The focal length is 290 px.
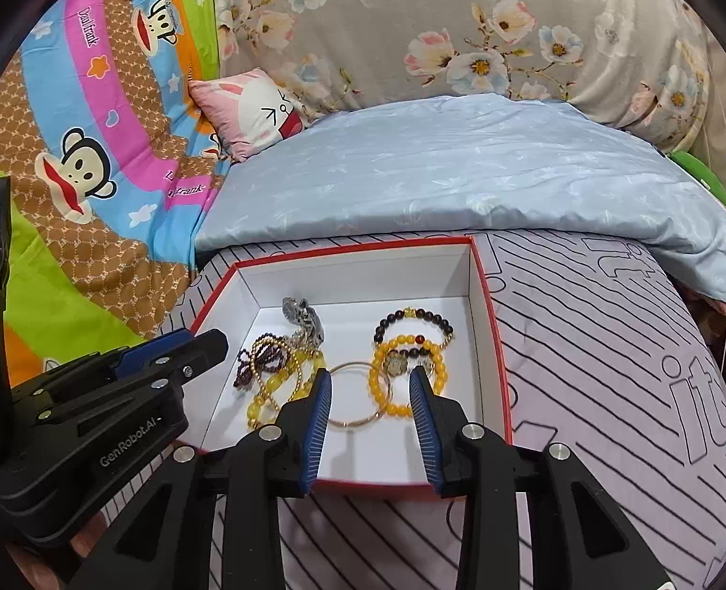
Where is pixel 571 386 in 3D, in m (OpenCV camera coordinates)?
(0.155, 0.067, 0.171)

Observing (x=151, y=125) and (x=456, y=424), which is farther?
(x=151, y=125)

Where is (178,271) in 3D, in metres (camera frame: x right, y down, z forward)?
(-0.305, -0.041, 0.417)

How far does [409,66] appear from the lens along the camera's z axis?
0.781 meters

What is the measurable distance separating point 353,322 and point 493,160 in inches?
14.71

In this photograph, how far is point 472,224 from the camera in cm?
32.8

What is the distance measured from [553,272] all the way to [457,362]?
152 mm

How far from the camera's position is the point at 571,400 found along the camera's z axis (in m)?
0.163

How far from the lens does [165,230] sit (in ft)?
1.465

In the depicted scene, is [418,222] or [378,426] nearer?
[378,426]

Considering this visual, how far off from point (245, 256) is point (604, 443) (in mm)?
470

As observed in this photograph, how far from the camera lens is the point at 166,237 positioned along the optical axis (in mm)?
437

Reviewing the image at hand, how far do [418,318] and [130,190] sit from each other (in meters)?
0.606

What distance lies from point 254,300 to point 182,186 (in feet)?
1.468

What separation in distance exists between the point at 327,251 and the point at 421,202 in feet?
0.519

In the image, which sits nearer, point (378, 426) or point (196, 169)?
point (378, 426)

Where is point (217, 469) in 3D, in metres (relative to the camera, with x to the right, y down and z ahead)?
(-0.041, 0.048, 0.064)

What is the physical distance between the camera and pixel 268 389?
22.8 cm

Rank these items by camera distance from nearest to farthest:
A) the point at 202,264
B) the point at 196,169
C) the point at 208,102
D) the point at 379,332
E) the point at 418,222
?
the point at 379,332 → the point at 418,222 → the point at 202,264 → the point at 196,169 → the point at 208,102

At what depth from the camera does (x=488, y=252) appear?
0.302m

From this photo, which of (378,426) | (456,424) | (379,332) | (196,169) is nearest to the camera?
(456,424)

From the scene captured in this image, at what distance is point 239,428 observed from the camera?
20.8 centimetres

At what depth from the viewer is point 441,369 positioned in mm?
205
